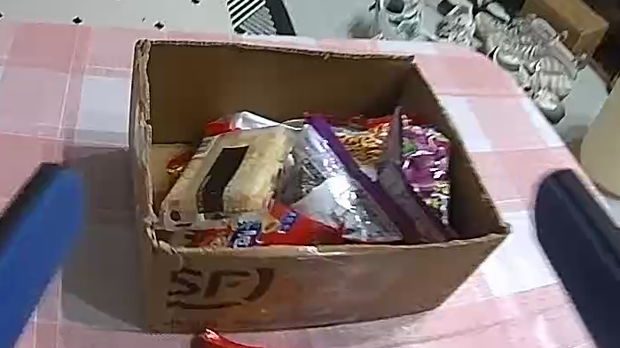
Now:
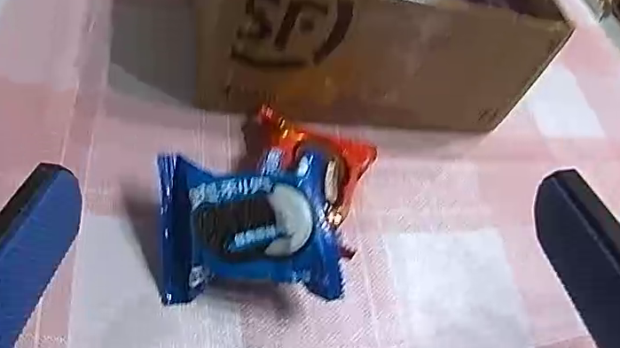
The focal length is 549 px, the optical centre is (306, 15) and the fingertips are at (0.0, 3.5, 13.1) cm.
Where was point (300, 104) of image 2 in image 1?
[242, 322]
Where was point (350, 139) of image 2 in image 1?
out of view
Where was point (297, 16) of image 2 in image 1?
[221, 279]
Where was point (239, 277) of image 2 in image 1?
out of view
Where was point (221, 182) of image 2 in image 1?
out of view
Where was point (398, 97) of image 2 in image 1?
[335, 309]
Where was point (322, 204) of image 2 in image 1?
out of view
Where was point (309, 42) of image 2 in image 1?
[238, 292]
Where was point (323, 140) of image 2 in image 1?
out of view
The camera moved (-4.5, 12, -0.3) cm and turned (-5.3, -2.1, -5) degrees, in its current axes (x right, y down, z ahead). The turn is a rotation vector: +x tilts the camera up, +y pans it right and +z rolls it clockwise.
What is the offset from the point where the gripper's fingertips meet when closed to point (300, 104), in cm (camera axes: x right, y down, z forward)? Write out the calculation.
Same point in image 1: (242, 322)
Lens distortion: too large to triangulate
Estimated depth ≈ 35.8 cm
Right of the camera = (x - centre x) × depth / focal length = (300 - 306) × 35.8 / 549 = -0.4 cm
Down from the camera = (y - centre y) × depth / focal length = (104 - 15) × 35.8 / 549 = 5.8 cm
From the fingertips = (right, down, depth) - fingertips = (-0.4, 5.8, 35.8) - (0.0, 3.5, 13.1) = (-0.4, 2.3, 22.7) cm
Between the fingers? no
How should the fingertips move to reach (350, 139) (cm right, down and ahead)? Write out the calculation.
Same point in image 1: out of view, so can't triangulate
Estimated depth ≈ 35.3 cm
Right of the camera = (x - centre x) × depth / focal length = (350 - 306) × 35.3 / 549 = 2.8 cm
Down from the camera = (y - centre y) × depth / focal length = (139 - 15) × 35.3 / 549 = 8.0 cm
From the fingertips = (right, down, depth) - fingertips = (2.8, 8.0, 35.3) - (0.0, 3.5, 13.1) = (2.8, 4.5, 22.2) cm
Between the fingers? no
